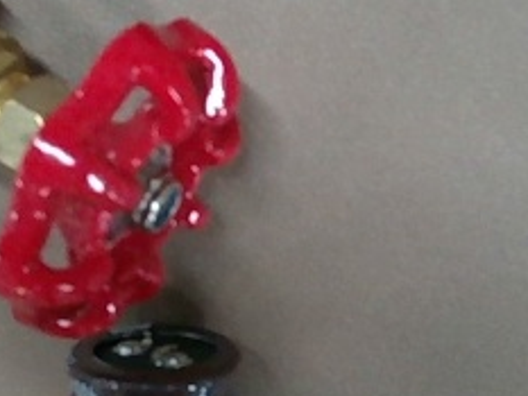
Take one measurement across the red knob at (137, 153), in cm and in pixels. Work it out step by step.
True span ≈ 5.0 cm
Endpoints: (23, 320), (214, 42)
Span in the image = √((214 − 23)² + (320 − 42)²) = 337 px
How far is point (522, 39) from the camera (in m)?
0.151
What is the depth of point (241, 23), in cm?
15.4
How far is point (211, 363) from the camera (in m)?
0.145
